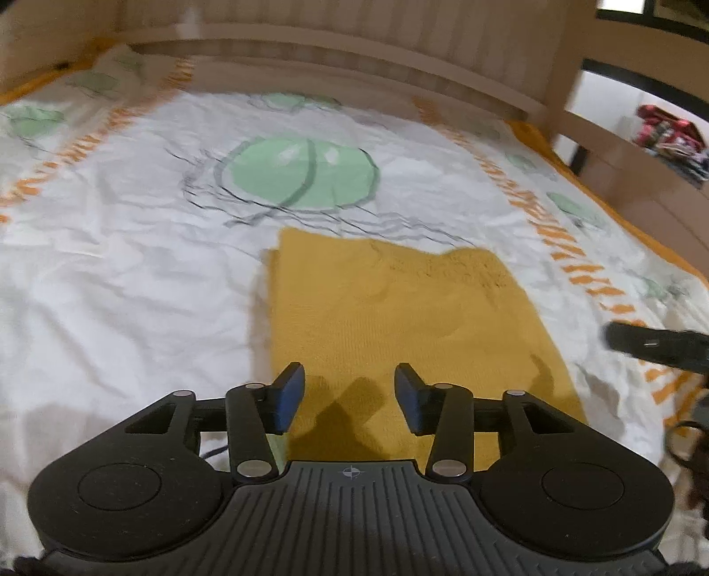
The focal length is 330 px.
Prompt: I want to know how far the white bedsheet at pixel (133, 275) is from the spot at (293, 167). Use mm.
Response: approximately 261 mm

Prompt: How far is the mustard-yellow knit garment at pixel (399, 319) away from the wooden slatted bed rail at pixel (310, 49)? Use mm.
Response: approximately 1072 mm

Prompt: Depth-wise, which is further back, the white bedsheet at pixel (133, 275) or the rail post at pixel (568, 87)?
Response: the rail post

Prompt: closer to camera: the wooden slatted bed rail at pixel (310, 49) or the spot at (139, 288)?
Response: the spot at (139, 288)

